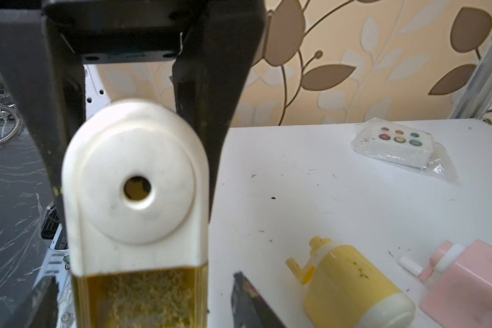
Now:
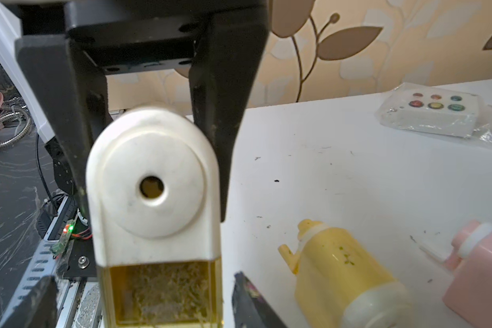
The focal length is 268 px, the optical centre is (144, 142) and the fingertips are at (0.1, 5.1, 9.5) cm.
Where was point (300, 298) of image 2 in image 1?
[308, 305]
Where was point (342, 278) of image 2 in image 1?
[358, 289]
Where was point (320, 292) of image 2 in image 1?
[335, 301]
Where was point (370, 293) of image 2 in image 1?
[383, 302]
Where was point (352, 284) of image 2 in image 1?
[367, 295]
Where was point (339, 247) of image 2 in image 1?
[353, 262]
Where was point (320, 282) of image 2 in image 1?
[335, 292]
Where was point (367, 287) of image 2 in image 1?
[380, 297]
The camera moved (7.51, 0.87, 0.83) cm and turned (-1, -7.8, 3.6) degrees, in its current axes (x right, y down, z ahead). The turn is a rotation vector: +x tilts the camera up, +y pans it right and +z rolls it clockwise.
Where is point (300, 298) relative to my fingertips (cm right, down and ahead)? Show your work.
Match in image 1: (308, 305)
Lens distortion: small
Without the rotation = (308, 305) rotated by (1, 7.8, -3.6) degrees = (372, 302)
Shift in x = 372 - 300 = 72 px
Pixels from centre = 372 - 144 = 228 px
Depth = (focal length * move right - pixels from centre * move ahead) / shift = (268 * 7.51 - 228 * 0.83) / 72 = (2012.68 - 189.24) / 72 = 1823.44 / 72 = 25.3 cm
Right of the camera ≈ 14.7 cm
Down from the camera ≈ 13.8 cm
Offset = (right, down, depth) - fingertips = (14.7, 13.8, 25.3) - (0.1, 5.1, 9.5) = (14.6, 8.7, 15.8) cm
If I closed now, would that point be between the fingertips? no
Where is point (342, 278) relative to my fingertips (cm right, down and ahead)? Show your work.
Match in image 1: (358, 289)
Lens distortion: small
Without the rotation = (358, 289) rotated by (1, 7.8, -3.6) degrees = (433, 286)
Shift in x = 433 - 342 = 91 px
Pixels from centre = 433 - 144 = 289 px
Depth = (focal length * move right - pixels from centre * move ahead) / shift = (268 * 7.51 - 289 * 0.83) / 91 = (2012.68 - 239.87) / 91 = 1772.81 / 91 = 19.5 cm
Right of the camera ≈ 14.4 cm
Down from the camera ≈ 9.3 cm
Offset = (right, down, depth) - fingertips = (14.4, 9.3, 19.5) - (0.1, 5.1, 9.5) = (14.3, 4.2, 10.0) cm
If I closed now, would that point be between the fingertips? no
